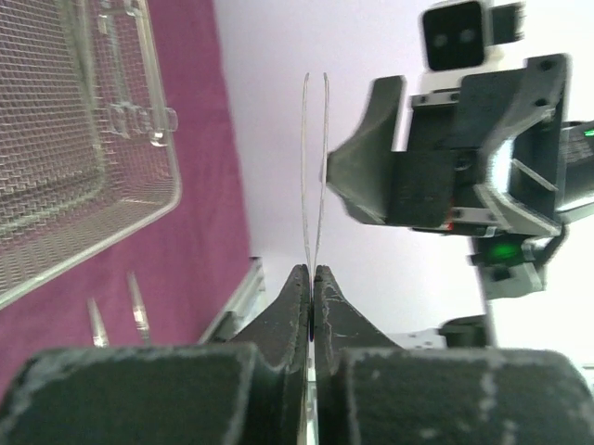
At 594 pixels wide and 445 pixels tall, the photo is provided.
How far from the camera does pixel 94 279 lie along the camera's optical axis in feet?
1.202

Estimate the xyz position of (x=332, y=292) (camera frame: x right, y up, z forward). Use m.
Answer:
(0.010, -0.019, 0.110)

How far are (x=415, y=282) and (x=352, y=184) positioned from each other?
27.99 inches

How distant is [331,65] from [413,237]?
386 millimetres

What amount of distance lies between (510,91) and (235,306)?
23.31 inches

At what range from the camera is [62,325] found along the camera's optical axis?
32.6 cm

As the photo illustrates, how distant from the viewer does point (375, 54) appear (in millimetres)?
741

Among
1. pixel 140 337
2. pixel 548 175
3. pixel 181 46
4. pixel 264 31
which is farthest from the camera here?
pixel 264 31

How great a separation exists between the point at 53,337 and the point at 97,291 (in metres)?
0.062

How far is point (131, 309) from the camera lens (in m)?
0.417

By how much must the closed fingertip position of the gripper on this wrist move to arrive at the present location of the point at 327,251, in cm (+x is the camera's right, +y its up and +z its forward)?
(6.1, -4.6, 72.3)

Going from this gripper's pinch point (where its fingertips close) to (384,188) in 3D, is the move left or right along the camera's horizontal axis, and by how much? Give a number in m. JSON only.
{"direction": "right", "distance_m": 0.048}

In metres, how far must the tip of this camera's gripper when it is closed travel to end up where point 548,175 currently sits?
0.141

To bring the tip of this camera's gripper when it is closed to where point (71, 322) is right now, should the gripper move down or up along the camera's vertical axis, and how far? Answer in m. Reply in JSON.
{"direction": "down", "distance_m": 0.064}

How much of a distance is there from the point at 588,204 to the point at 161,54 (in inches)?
19.43

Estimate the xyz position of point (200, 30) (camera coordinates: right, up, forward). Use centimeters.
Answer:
(-15.3, 31.0, 64.7)

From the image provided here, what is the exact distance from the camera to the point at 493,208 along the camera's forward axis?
175 mm

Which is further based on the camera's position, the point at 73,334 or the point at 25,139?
the point at 73,334

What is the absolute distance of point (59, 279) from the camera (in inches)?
12.84

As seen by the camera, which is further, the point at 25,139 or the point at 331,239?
the point at 331,239

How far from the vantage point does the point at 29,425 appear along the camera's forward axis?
0.100 feet

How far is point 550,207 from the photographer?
0.646 ft

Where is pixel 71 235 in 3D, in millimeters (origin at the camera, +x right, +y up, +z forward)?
(-167, -9, 302)

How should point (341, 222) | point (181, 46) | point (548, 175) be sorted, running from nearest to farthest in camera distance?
point (548, 175) → point (181, 46) → point (341, 222)

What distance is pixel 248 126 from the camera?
81.3cm

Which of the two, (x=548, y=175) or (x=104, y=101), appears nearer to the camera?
(x=548, y=175)

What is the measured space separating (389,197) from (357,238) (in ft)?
1.994
